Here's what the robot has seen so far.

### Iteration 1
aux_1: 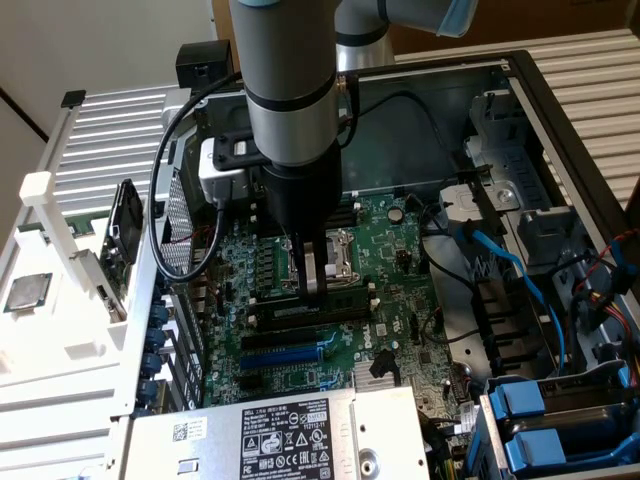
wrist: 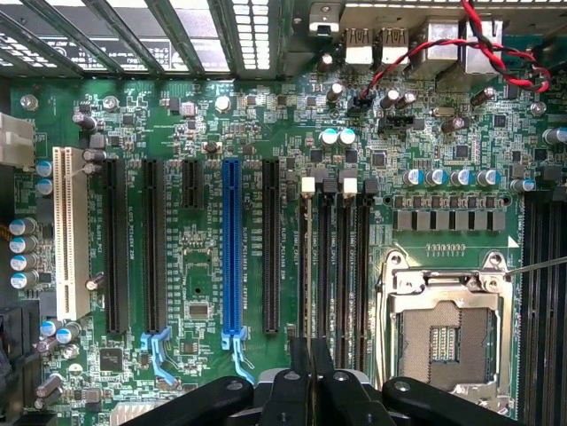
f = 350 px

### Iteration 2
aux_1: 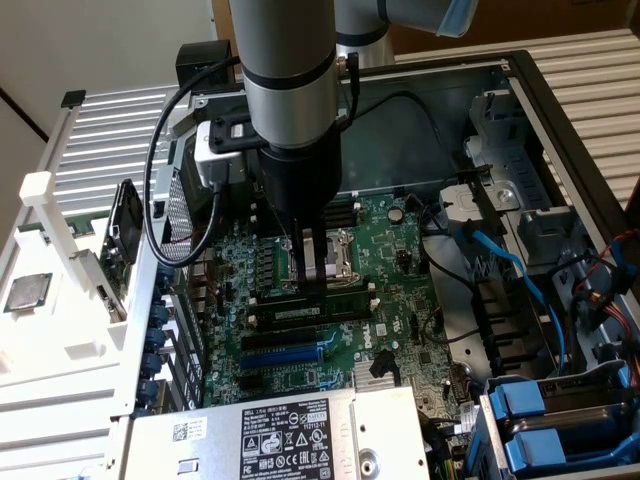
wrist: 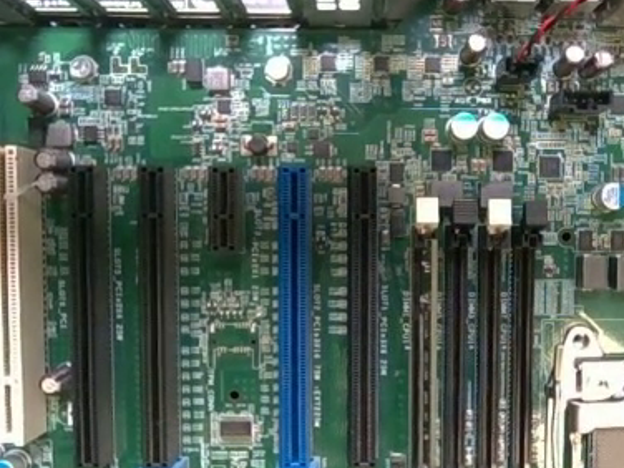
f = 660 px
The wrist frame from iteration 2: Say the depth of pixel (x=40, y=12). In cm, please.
About 20.4 cm from the camera.
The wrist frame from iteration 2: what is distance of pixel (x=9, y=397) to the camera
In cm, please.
It's 19.6 cm away.
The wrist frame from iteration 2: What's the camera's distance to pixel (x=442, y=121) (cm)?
The depth is 20.0 cm.
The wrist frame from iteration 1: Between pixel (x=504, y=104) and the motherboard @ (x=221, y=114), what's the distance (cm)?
Straight line: 15.4 cm.
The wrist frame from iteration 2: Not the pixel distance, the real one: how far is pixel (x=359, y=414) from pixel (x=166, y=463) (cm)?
The distance is about 6.0 cm.
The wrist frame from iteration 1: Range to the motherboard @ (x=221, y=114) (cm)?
Depth: 18.5 cm.
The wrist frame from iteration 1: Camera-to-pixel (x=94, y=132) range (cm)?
Estimated at 18.3 cm.
